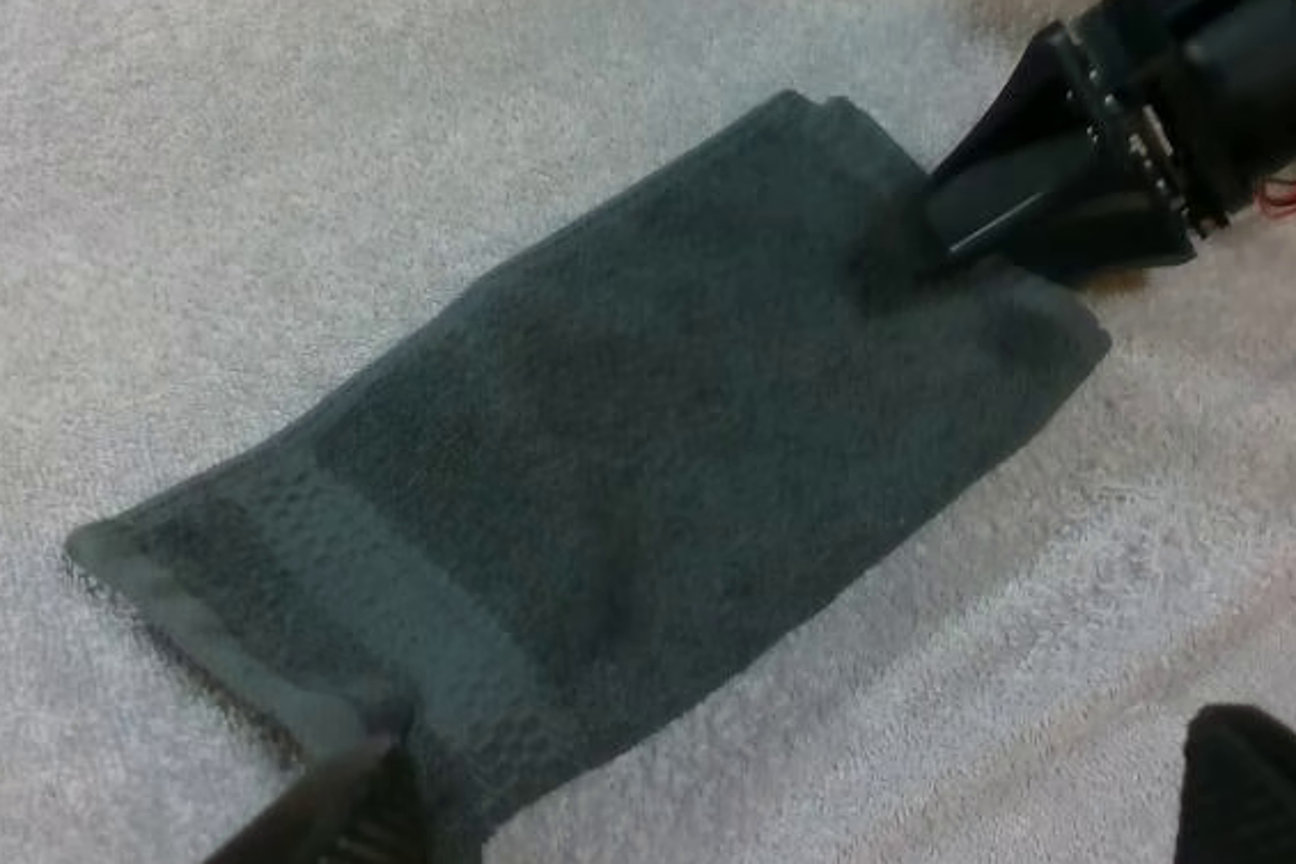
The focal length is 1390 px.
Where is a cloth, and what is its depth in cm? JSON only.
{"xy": [524, 542], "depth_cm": 39.4}
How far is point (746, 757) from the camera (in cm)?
38.3
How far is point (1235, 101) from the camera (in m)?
0.37
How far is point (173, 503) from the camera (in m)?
0.38
